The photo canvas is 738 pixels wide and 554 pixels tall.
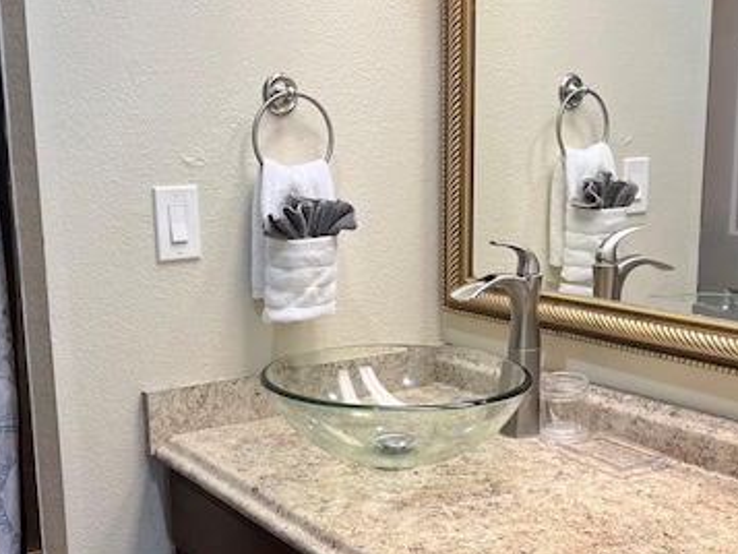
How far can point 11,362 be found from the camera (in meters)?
1.79

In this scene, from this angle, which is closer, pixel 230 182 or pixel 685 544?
pixel 685 544

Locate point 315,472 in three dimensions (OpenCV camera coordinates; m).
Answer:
(-0.08, 0.28, 1.41)

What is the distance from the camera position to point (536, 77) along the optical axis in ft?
5.65

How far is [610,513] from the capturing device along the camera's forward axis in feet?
4.08

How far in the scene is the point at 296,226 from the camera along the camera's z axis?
61.0 inches

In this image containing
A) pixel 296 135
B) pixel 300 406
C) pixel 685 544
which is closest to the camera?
pixel 685 544

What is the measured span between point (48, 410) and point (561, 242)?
89 cm

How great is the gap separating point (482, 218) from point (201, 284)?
0.53m

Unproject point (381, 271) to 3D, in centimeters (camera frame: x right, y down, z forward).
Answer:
(2, -1, 179)

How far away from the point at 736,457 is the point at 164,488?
0.87m

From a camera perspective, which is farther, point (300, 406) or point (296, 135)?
point (296, 135)

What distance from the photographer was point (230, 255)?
1604 millimetres

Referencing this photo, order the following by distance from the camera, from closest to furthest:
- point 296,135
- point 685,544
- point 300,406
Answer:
point 685,544 → point 300,406 → point 296,135

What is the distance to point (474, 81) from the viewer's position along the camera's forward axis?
177 centimetres

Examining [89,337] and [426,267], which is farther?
[426,267]

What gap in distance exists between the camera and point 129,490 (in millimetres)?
1551

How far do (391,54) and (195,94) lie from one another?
1.27 feet

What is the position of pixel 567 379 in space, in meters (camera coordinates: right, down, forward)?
(0.32, 0.16, 1.59)

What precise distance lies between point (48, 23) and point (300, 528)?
30.9 inches

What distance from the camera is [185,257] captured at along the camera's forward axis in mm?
1552

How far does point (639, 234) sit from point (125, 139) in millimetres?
819

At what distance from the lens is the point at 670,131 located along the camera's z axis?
1569 millimetres
